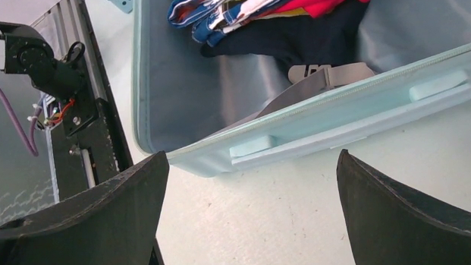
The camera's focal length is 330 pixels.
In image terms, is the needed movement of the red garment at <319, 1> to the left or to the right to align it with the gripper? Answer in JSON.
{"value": "left"}
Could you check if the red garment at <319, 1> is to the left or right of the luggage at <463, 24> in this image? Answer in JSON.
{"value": "left"}
